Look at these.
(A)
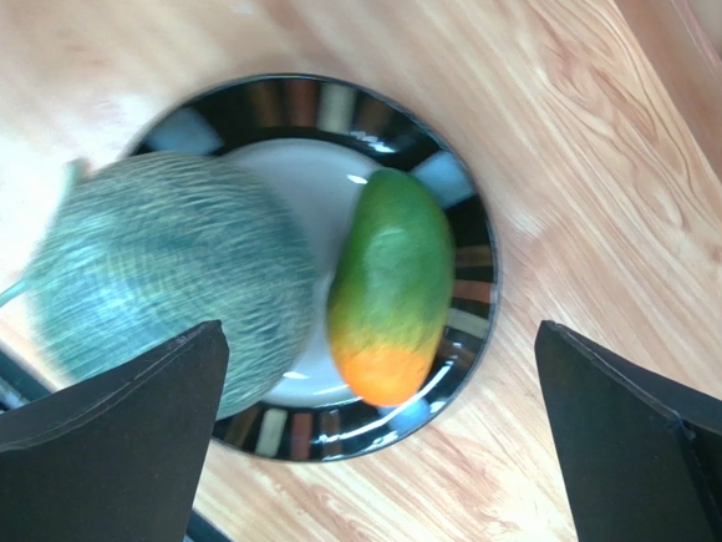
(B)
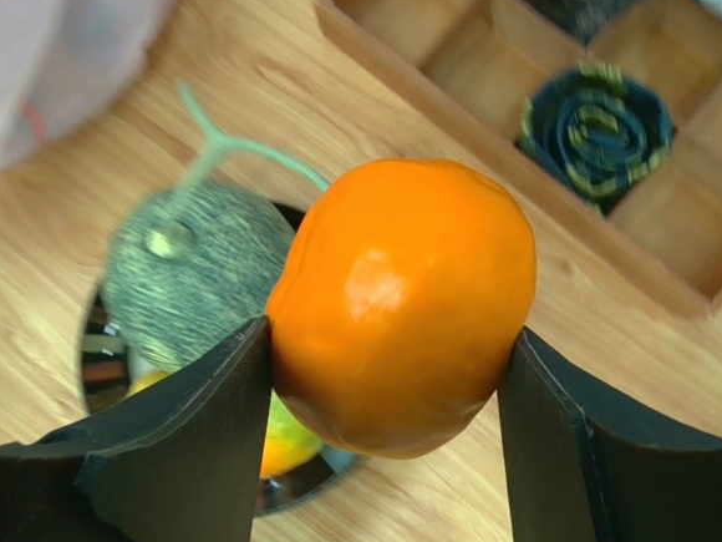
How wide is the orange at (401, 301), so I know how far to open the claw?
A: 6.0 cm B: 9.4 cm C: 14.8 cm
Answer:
A
